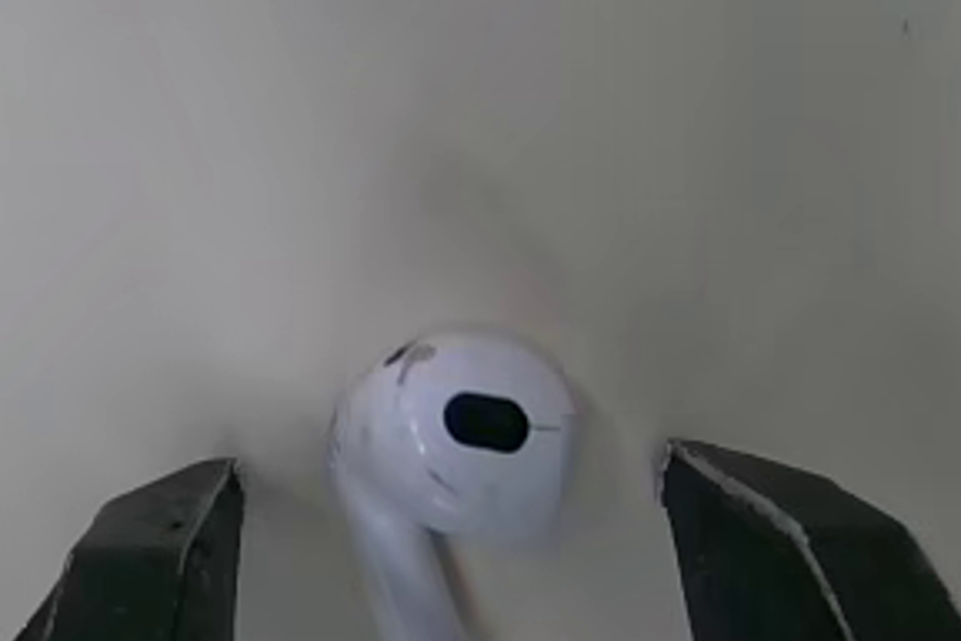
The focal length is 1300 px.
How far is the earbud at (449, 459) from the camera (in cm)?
10.5
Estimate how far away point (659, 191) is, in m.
0.096
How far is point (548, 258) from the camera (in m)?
0.097
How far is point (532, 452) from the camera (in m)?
0.098
